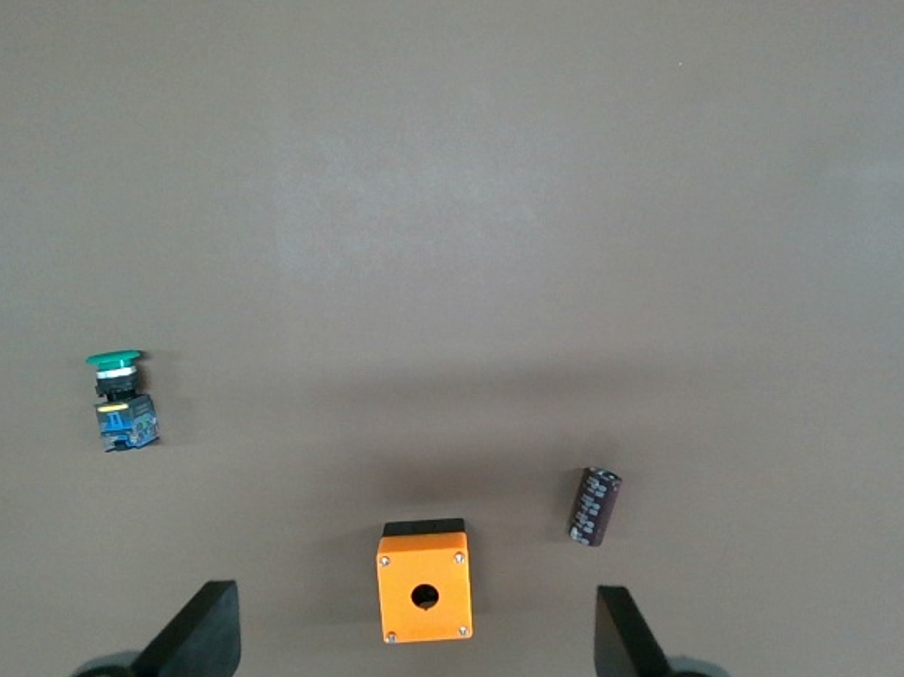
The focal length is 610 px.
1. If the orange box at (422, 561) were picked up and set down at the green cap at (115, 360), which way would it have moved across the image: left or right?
left
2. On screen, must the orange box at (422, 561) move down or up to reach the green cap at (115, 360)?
up
